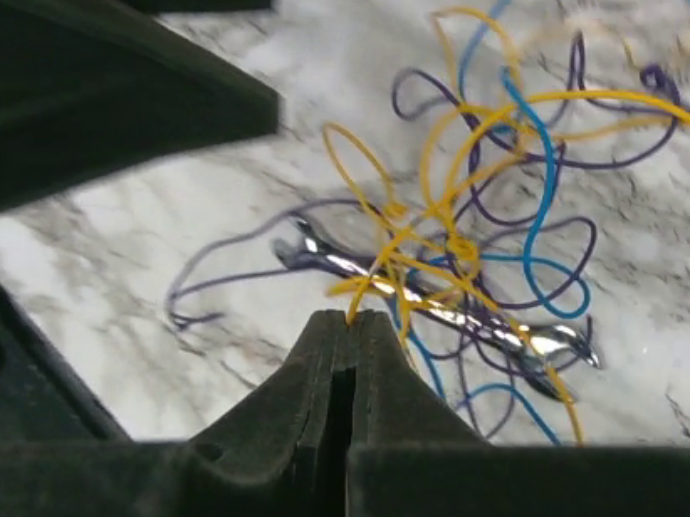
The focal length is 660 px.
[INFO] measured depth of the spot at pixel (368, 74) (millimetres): 283
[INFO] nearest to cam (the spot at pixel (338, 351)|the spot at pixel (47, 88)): spot at pixel (338, 351)
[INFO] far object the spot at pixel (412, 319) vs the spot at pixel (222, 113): spot at pixel (412, 319)
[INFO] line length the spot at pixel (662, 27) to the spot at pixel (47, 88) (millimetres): 197
